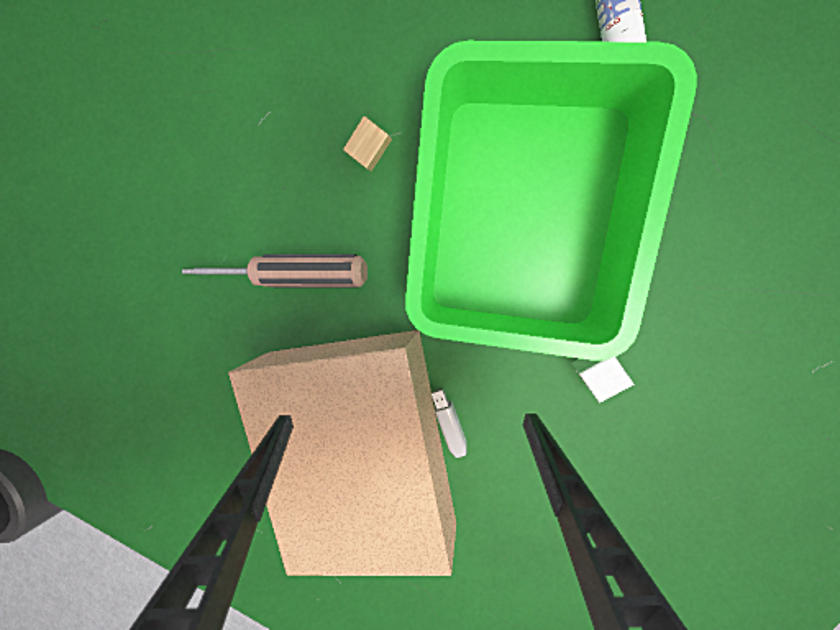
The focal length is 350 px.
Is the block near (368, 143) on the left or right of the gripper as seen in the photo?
left
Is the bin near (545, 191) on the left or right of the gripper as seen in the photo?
right
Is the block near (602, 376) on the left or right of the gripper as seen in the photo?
right
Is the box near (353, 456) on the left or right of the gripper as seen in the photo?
left
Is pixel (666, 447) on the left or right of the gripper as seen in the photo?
right
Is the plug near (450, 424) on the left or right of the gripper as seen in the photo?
right
